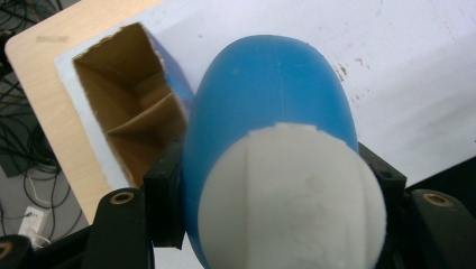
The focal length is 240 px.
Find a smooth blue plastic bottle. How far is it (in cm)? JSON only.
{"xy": [269, 84], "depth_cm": 7.0}
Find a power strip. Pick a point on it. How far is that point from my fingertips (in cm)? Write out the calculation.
Where the fingertips would meet: pixel (258, 150), depth: about 11.4 cm
Power strip: pixel (34, 221), depth: about 119.2 cm
Forward = object depth - fingertip depth = 119.2 - 11.4 = 107.8 cm
Right of the fingertips: about -101.6 cm
Down from the fingertips: about 42.0 cm
Total distance = sqrt(forward^2 + right^2 + down^2) = sqrt(107.8^2 + (-101.6)^2 + 42.0^2) = 154.0 cm
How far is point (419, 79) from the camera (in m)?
0.434
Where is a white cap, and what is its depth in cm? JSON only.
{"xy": [291, 212], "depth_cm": 5.2}
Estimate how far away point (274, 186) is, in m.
0.054
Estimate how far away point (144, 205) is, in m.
0.067
